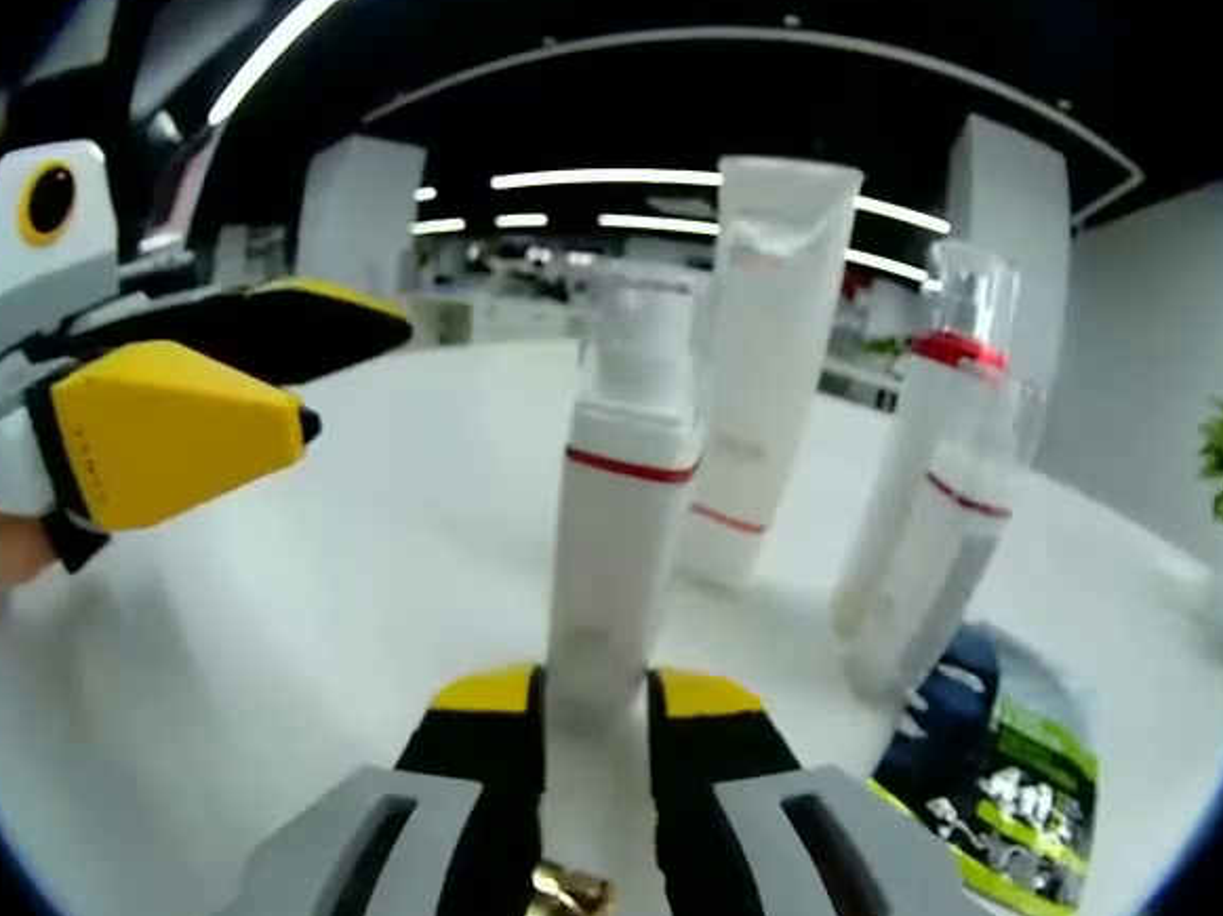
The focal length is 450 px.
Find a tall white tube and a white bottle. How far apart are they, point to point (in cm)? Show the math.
Tall white tube: at (788, 211), depth ≈ 14.0 cm
White bottle: at (634, 447), depth ≈ 8.6 cm
Offset across the image ≈ 11.6 cm
Depth offset = 14.0 − 8.6 = 5.4 cm
Straight-line distance = √(offset across the image² + depth offset²) = √(11.6² + 5.4²) = 12.8 cm
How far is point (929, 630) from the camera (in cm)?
11.3
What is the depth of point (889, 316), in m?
3.923
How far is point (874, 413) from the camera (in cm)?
74.3
